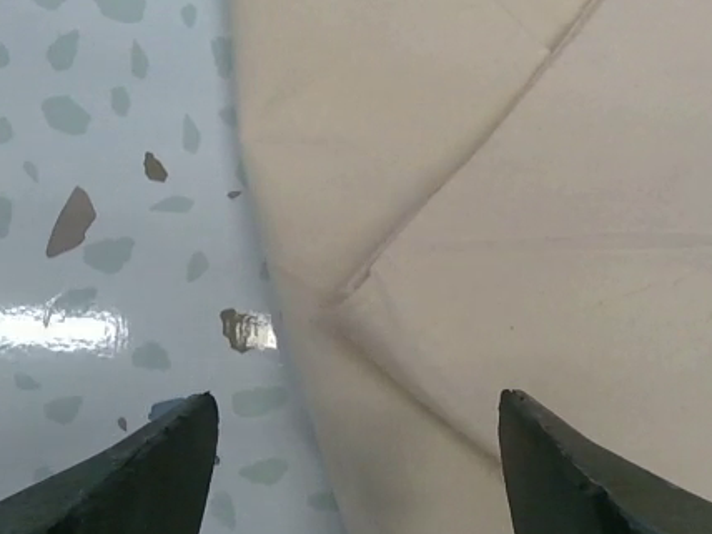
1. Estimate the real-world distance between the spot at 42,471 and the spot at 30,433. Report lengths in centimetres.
About 1.4 centimetres, straight-line.
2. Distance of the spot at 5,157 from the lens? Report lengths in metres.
About 0.244 metres from the camera.
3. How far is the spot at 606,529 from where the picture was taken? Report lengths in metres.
About 0.076 metres.
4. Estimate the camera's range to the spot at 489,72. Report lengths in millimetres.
I'd estimate 288 millimetres.
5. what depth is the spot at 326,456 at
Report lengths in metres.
Maybe 0.239 metres.
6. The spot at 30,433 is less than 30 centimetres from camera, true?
yes
